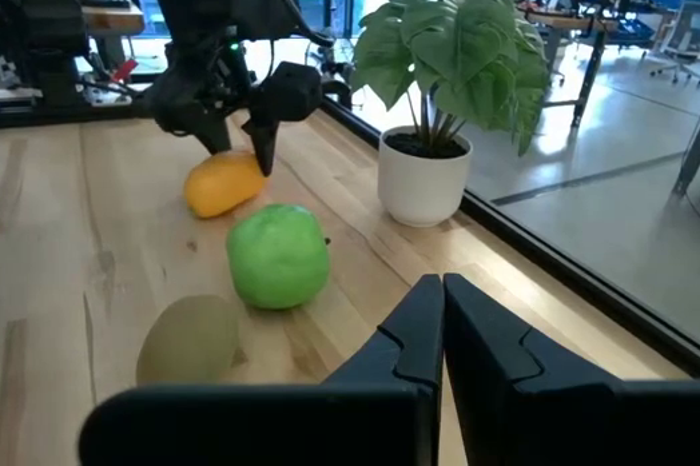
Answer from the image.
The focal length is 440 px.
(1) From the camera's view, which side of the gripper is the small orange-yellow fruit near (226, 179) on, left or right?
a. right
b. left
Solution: b.
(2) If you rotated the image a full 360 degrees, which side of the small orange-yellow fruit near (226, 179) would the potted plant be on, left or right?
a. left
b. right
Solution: b.
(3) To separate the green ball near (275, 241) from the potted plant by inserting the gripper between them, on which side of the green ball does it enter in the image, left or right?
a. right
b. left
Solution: a.
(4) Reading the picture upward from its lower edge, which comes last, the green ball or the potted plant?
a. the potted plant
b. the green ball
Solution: a.
